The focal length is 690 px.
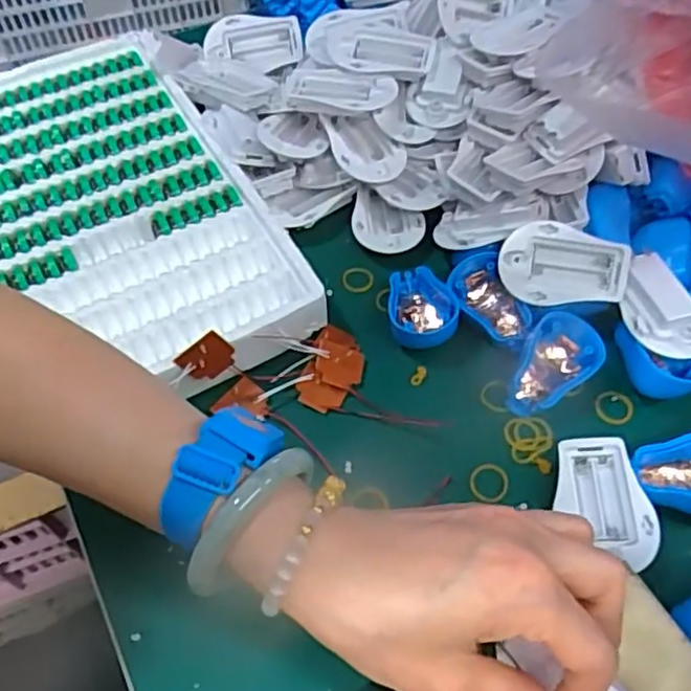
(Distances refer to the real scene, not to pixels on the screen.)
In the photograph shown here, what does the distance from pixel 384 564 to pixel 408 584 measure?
0.01 meters

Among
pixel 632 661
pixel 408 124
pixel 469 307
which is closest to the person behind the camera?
pixel 632 661

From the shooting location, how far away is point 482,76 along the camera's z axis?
495 millimetres

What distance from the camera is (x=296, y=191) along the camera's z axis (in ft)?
1.73

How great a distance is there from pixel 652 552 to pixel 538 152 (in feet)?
0.88

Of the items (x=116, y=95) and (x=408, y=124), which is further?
(x=116, y=95)

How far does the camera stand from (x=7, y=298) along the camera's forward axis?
29.7 cm

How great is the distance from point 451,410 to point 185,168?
0.27 m

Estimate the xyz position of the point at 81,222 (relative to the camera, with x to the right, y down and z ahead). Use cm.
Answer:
(-19.0, -8.8, 49.3)

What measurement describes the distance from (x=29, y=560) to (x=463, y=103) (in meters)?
0.66

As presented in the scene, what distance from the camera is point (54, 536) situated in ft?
2.42

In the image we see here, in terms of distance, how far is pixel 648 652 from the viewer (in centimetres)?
30.9

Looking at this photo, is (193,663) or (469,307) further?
(469,307)

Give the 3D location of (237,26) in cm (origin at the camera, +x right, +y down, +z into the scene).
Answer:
(-8.9, -26.3, 56.6)

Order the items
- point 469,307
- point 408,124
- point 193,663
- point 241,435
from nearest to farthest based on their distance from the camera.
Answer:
point 241,435 < point 193,663 < point 469,307 < point 408,124

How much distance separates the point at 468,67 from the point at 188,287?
0.845ft

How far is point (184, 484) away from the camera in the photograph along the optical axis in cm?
25.5

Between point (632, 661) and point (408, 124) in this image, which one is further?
point (408, 124)

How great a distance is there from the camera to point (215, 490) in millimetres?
252

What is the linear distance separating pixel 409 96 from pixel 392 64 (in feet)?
0.09

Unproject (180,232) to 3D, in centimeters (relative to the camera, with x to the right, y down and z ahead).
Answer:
(-11.8, -8.0, 48.9)

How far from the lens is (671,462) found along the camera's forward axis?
15.95 inches

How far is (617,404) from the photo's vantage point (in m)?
0.44
